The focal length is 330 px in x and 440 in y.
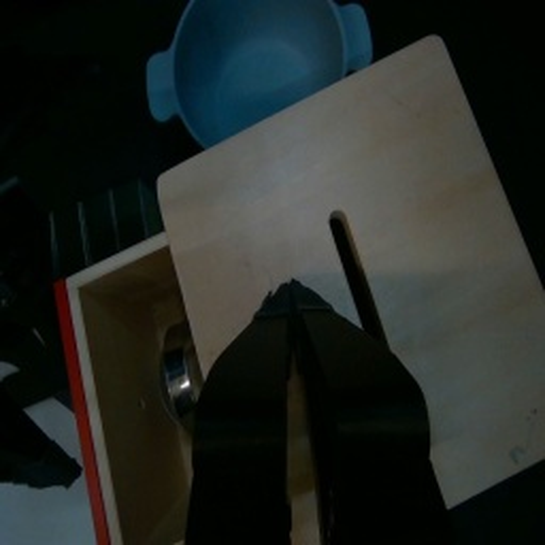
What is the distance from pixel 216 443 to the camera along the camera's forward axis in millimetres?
71

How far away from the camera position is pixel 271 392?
0.077m

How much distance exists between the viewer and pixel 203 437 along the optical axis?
7.1 centimetres

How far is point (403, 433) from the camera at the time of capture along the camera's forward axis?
0.232 feet

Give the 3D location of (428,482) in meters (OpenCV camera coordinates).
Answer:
(0.033, 0.032, 0.068)

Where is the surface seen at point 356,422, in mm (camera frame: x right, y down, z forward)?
(18, 24, 71)

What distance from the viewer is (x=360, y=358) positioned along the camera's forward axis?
0.087 meters

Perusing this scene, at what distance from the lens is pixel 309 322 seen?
10.9 cm

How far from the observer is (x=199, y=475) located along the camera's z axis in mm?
71

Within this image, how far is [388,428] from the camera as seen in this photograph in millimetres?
71

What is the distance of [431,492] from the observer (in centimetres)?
6.6
